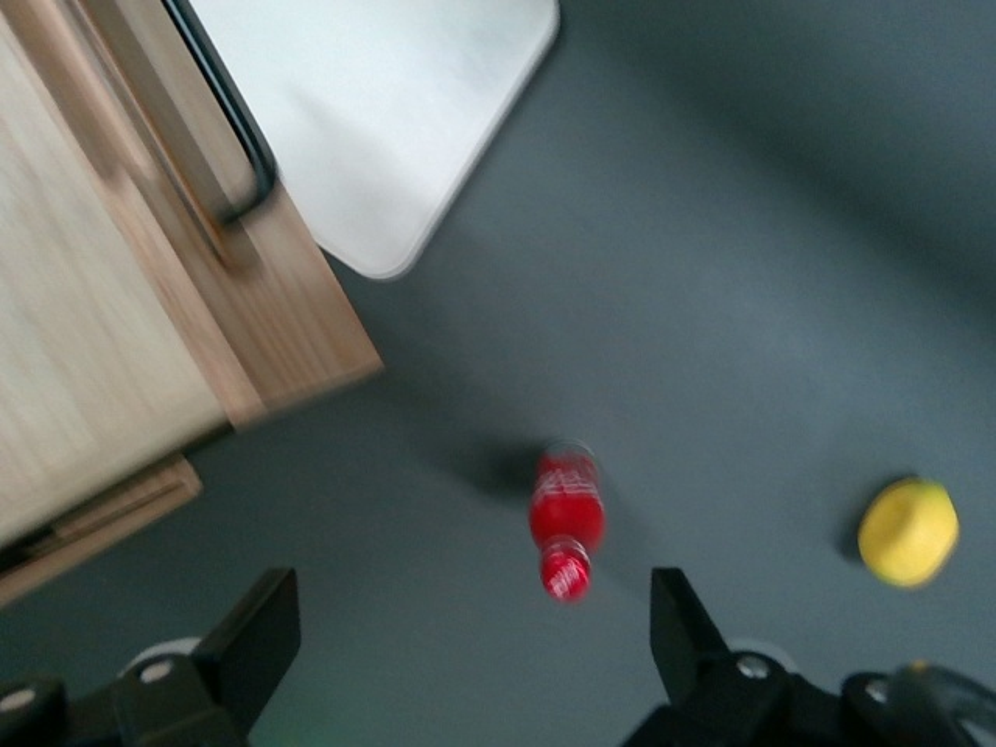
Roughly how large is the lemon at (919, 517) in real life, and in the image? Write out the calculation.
Real size ≈ 8.6 cm
Edge pixels: (876, 575), (943, 486)
Apparent size = √((943 - 876)² + (575 - 486)²) = 111 px
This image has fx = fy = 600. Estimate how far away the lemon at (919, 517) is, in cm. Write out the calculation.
Distance = focal length × real size / apparent size = 600 × 8.6 / 111 = 46.5 cm
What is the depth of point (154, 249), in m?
0.210
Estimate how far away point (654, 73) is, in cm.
45.6
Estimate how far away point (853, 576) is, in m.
0.508
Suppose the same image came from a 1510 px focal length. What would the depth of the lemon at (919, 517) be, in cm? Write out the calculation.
Distance = focal length × real size / apparent size = 1510 × 8.6 / 111 = 117.0 cm
